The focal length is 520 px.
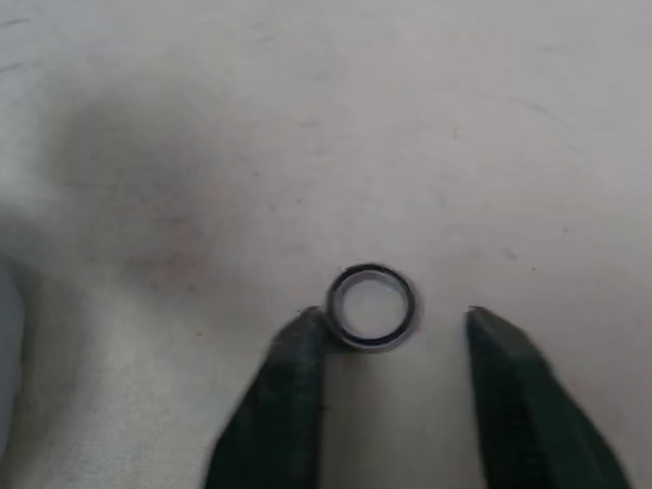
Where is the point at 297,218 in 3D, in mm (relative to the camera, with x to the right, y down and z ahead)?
(-6, -6, 120)

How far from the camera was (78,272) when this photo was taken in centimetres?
11.7

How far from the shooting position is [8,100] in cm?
14.8

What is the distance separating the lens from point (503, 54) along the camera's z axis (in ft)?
0.467

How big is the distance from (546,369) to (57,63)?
15.5 cm

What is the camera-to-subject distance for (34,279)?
4.64 inches

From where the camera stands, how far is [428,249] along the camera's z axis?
0.113m

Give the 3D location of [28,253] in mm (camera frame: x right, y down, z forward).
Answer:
(-69, 2, 121)

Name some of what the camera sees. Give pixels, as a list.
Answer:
- tiny thin ring [371, 306]

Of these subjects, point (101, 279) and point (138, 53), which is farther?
point (138, 53)

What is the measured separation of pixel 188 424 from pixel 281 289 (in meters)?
0.032

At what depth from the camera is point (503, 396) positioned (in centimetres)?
7.7

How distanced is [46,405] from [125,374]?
17 mm

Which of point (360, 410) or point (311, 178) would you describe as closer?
point (360, 410)

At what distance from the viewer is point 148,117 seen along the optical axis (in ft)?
0.462

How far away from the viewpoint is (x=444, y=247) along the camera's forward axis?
113 millimetres

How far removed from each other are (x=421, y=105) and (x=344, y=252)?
48 mm
